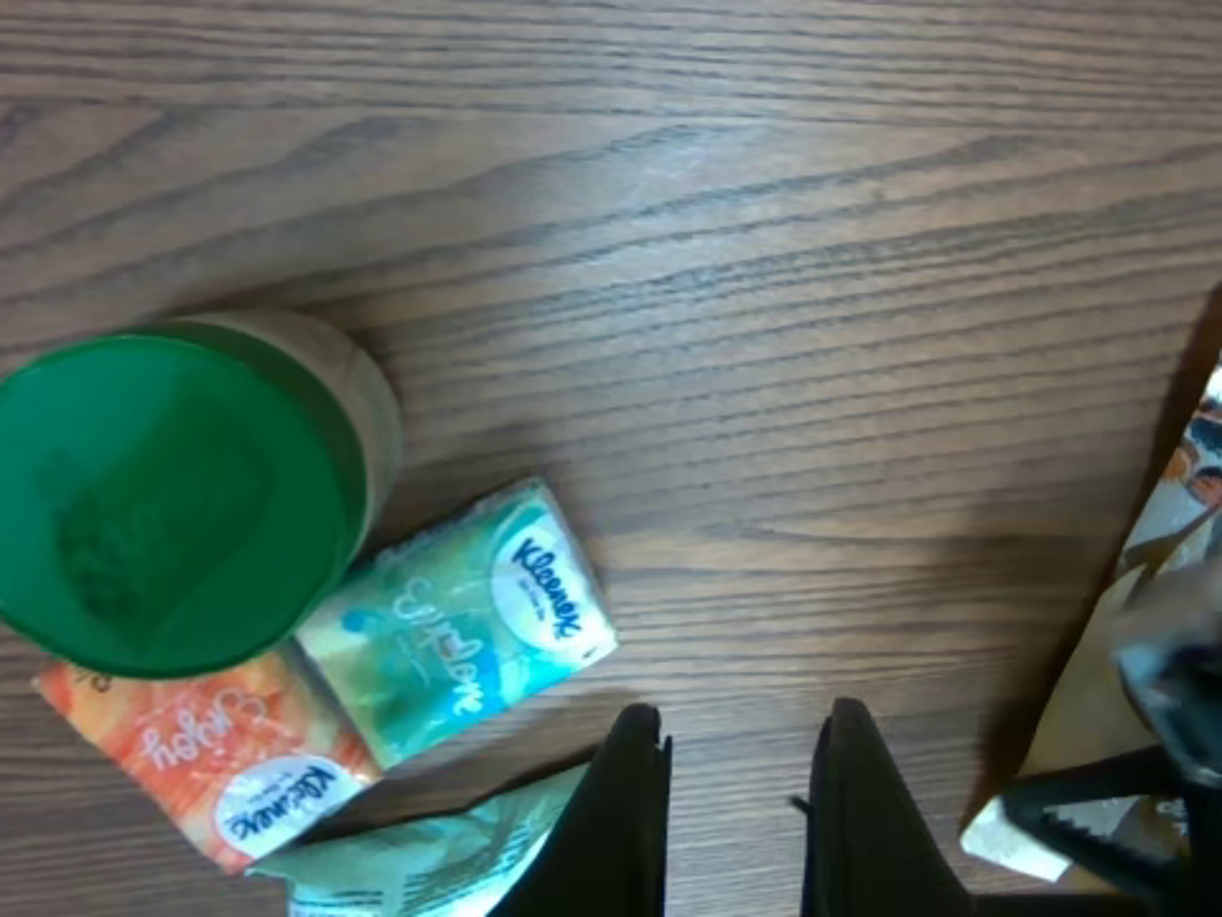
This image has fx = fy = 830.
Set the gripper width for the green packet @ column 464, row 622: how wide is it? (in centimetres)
about 5.2 centimetres
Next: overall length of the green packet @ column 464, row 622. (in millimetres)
about 76 millimetres
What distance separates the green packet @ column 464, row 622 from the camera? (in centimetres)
about 22.0 centimetres
